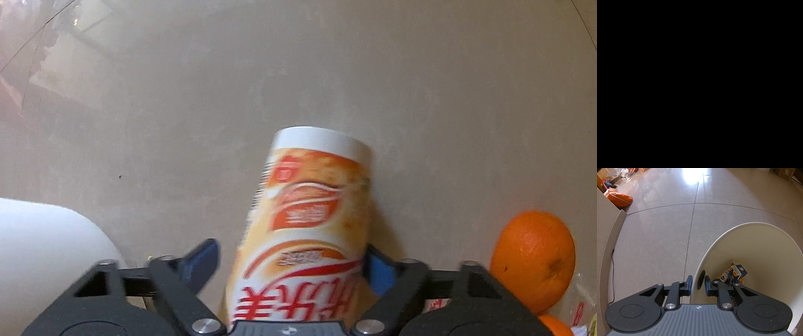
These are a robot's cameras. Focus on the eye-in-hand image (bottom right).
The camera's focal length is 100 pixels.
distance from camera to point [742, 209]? Roughly 43 centimeters
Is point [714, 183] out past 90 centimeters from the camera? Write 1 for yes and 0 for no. 0
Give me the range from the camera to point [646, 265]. Roughly 42 centimeters
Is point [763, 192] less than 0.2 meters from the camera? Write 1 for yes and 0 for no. 0
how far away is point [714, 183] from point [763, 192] Roughly 35 centimeters
